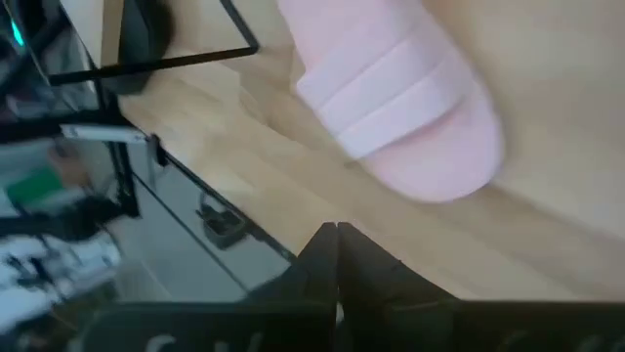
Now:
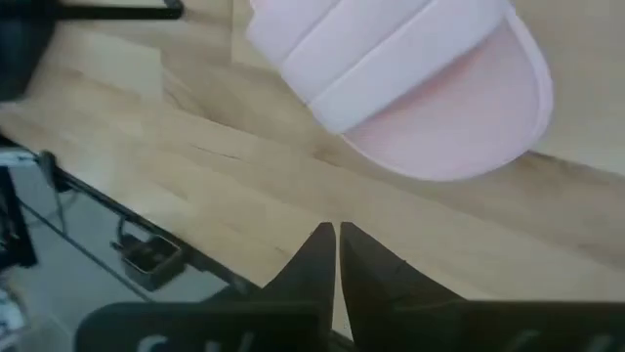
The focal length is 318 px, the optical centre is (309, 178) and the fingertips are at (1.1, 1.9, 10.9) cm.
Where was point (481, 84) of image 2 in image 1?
[458, 135]
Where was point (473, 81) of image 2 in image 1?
[453, 132]
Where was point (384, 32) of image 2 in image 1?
[388, 97]
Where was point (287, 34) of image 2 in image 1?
[323, 92]
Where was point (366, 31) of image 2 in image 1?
[376, 95]
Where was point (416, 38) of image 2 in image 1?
[408, 103]
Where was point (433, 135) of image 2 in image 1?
[421, 167]
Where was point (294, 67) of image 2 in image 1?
[327, 112]
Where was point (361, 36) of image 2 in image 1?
[373, 98]
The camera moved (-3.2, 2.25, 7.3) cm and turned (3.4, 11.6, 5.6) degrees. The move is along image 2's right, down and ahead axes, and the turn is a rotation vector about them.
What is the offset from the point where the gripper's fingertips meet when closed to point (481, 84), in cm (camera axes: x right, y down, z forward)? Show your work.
Same point in image 1: (458, 135)
Lens distortion: small
With the camera's turn undone = (458, 135) rotated by (-3.4, -11.6, -5.6) degrees = (381, 146)
Disparity in x = 381 − 481 = -100 px
Pixels from centre = 381 − 309 = 72 px
Depth = (focal length × move right − pixels from centre × move ahead) ÷ disparity = (318 × (-3.2) − 72 × 7.3) ÷ (-100) = (-1017.6 − 525.6) ÷ (-100) = -1543.2 ÷ (-100) = 15.4 cm
Right of the camera = (x − centre x) × depth ÷ focal length = (481 − 309) × 15.4 ÷ 318 = 8.3 cm
Down from the camera = (y − centre y) × depth ÷ focal length = (84 − 178) × 15.4 ÷ 318 = -4.6 cm
From the fingertips = (right, down, depth) − fingertips = (8.3, -4.6, 15.4) − (1.1, 1.9, 10.9) = (7.2, -6.5, 4.5) cm
Between the fingers? no
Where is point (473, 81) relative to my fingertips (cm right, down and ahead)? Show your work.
Same point in image 1: (453, 132)
Lens distortion: small
With the camera's turn undone = (453, 132) rotated by (-3.4, -11.6, -5.6) degrees = (377, 144)
Disparity in x = 377 − 473 = -96 px
Pixels from centre = 377 − 309 = 68 px
Depth = (focal length × move right − pixels from centre × move ahead) ÷ disparity = (318 × (-3.2) − 68 × 7.3) ÷ (-96) = (-1017.6 − 496.4) ÷ (-96) = -1514 ÷ (-96) = 15.8 cm
Right of the camera = (x − centre x) × depth ÷ focal length = (473 − 309) × 15.8 ÷ 318 = 8.1 cm
Down from the camera = (y − centre y) × depth ÷ focal length = (81 − 178) × 15.8 ÷ 318 = -4.8 cm
From the fingertips = (right, down, depth) − fingertips = (8.1, -4.8, 15.8) − (1.1, 1.9, 10.9) = (7.0, -6.7, 4.9) cm
Between the fingers? no
